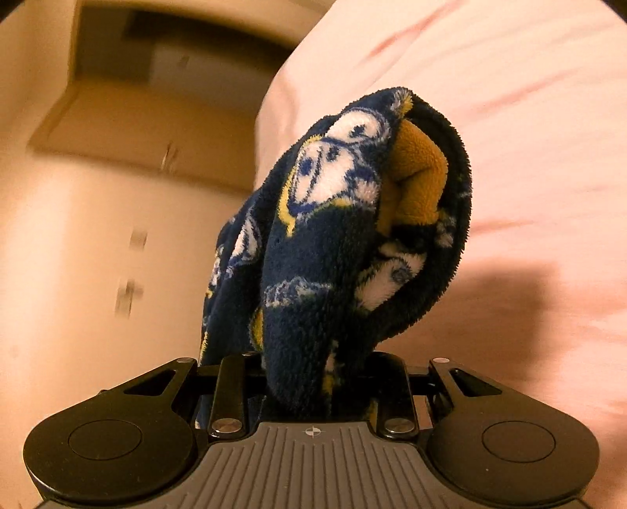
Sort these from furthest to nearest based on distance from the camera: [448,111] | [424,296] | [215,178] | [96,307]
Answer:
[215,178] > [96,307] > [448,111] > [424,296]

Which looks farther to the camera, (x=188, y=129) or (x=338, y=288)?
(x=188, y=129)

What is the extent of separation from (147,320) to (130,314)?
0.108 meters

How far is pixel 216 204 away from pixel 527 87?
1.826 metres

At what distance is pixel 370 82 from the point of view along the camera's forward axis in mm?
457

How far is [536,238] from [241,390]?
0.770ft

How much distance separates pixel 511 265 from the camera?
7.87 inches

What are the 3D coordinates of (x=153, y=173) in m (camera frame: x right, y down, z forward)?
(-1.021, -0.652, 1.639)

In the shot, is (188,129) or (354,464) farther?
(188,129)

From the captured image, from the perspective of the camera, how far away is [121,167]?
1543mm

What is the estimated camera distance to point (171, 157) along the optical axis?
5.491 feet

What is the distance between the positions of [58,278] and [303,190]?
70.21 inches

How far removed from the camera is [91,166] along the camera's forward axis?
143.7 centimetres

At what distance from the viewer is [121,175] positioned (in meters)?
1.530

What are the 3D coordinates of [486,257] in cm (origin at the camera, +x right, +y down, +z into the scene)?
(15.5, -1.4, 22.2)

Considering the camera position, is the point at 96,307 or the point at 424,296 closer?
the point at 424,296

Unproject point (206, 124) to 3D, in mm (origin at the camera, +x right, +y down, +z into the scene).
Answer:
(-767, -1110, 1883)

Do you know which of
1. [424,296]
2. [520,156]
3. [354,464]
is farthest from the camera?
[520,156]

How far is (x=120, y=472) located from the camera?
0.036 metres

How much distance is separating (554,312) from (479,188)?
13.4 cm

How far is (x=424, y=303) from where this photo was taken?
81 millimetres

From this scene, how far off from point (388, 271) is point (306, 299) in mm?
24

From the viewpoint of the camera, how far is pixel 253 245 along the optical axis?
90 millimetres
